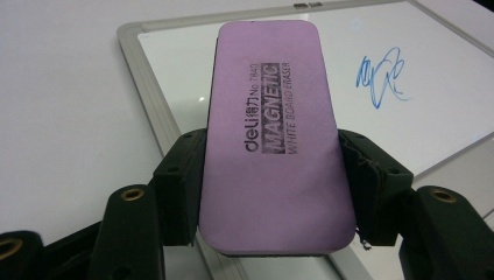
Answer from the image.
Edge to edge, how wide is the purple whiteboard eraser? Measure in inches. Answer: approx. 1.8 inches
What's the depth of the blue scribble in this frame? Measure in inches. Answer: approx. 11.3 inches
